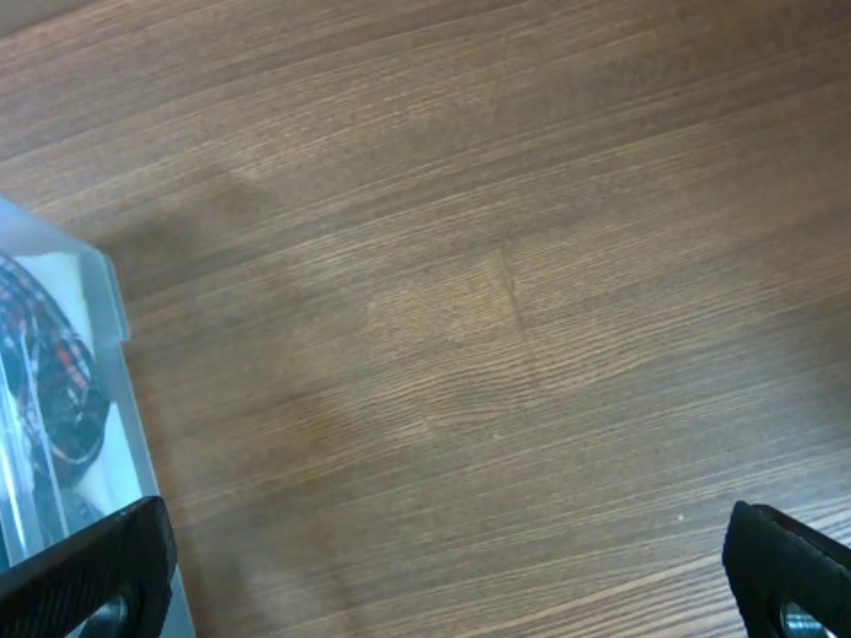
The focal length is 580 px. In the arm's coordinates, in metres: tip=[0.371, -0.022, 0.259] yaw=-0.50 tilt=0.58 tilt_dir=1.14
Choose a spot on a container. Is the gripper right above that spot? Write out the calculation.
Container: pixel (52, 498)
Going straight down, the gripper lands at: (486, 436)
Offset right in the picture: about -0.211 m
Offset up in the picture: about -0.026 m
Picture right, in the arm's axes = (cos(yaw), sin(yaw)) = (cos(-0.50), sin(-0.50)) = (0.878, -0.479)
Picture up, in the arm's axes = (-sin(yaw), cos(yaw)) = (0.479, 0.878)
Move = offset right * picture right + offset up * picture up = -0.211 * (0.878, -0.479) + (-0.026) * (0.479, 0.878) = (-0.198, 0.078) m
Goal = tip + move = (0.371, -0.022) + (-0.198, 0.078) = (0.173, 0.056) m
Distance to move = sqrt((-0.198)^2 + 0.078^2) = 0.213 m
Lined up (within 0.02 m)? 0.213 >= 0.02, so no
